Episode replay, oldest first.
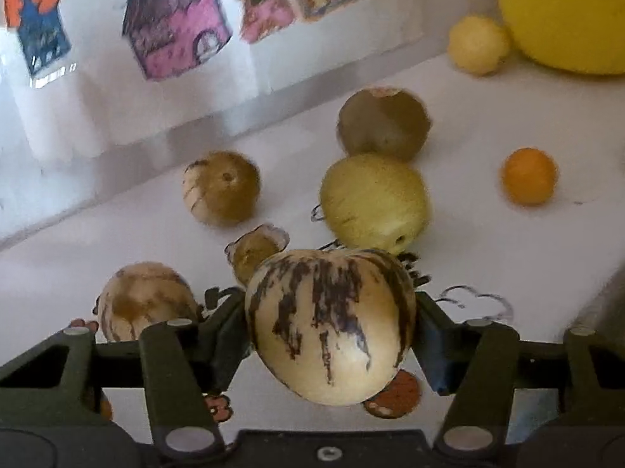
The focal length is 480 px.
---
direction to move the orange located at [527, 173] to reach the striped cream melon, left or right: left
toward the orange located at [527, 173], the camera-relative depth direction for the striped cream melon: farther
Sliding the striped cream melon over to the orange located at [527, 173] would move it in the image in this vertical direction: up.
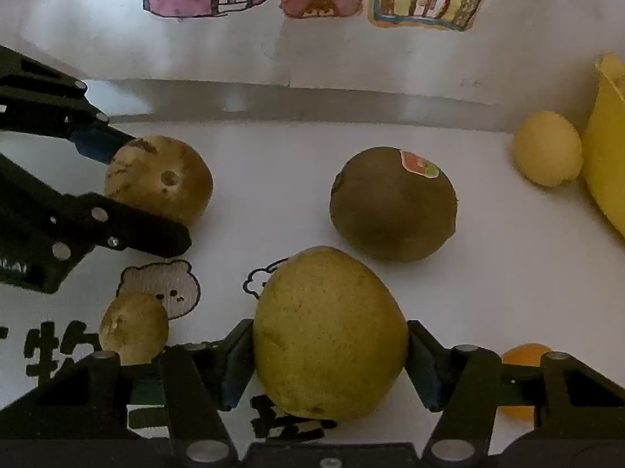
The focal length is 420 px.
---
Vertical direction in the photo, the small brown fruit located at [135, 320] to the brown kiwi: up.
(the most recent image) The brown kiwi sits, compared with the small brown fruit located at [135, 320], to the right in the photo.
